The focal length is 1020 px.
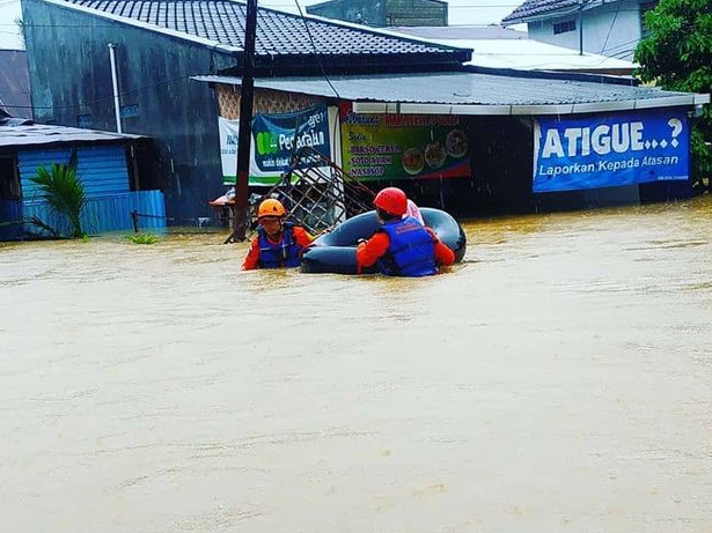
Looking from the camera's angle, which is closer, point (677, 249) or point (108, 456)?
point (108, 456)

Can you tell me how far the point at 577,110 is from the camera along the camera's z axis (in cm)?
1561

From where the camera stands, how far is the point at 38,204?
21018 mm

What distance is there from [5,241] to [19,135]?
2591mm

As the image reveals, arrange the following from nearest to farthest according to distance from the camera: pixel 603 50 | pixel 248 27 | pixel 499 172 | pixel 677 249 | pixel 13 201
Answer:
pixel 677 249
pixel 248 27
pixel 499 172
pixel 13 201
pixel 603 50

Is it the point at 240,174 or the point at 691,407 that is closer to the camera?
the point at 691,407

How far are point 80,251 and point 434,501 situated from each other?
45.0ft

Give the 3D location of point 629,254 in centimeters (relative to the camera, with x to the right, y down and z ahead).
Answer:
(269, -11, 997)

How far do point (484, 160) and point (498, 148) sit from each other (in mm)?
319

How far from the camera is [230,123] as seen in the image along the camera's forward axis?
18004 mm

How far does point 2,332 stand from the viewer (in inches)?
313

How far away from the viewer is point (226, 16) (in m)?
23.6

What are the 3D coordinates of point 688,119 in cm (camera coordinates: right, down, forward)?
(551, -244, 1682)

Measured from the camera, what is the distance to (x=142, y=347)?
682 cm

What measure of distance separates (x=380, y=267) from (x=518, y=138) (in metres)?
8.59

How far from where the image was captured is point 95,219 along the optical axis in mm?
21480

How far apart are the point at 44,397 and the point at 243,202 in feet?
32.6

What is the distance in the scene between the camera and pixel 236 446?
4373 mm

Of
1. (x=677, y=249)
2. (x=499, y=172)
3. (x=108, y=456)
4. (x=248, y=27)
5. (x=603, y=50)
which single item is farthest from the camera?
(x=603, y=50)

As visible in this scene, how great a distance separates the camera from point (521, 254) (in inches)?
428

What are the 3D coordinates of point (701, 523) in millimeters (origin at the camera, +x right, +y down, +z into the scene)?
(1095, 816, 3211)

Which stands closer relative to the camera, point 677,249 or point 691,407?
point 691,407

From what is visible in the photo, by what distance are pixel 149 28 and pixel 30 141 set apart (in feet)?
10.9
